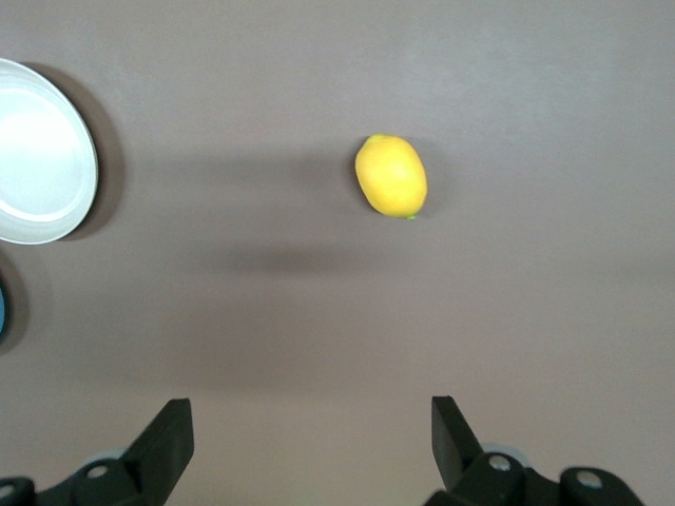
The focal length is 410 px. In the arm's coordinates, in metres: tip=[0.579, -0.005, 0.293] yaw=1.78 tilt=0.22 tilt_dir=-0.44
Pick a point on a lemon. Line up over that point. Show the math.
Lemon: at (390, 169)
Spot straight below the gripper: (362, 234)
Offset right in the image ≈ 0.028 m
Offset up in the image ≈ 0.073 m
Image right, in the arm's axes = (cos(yaw), sin(yaw)) = (cos(1.78), sin(1.78)) = (-0.208, 0.978)
Image up, in the arm's axes = (-sin(yaw), cos(yaw)) = (-0.978, -0.208)
Move = offset right × image right + offset up × image up = 0.028 × (-0.208, 0.978) + 0.073 × (-0.978, -0.208) = (-0.077, 0.012) m
New position = tip + move = (0.579, -0.005) + (-0.077, 0.012) = (0.502, 0.007) m
Length of the move = √((-0.077)² + 0.012²) = 0.078 m
Lined up already (within 0.02 m)? 0.078 ≥ 0.02, so no
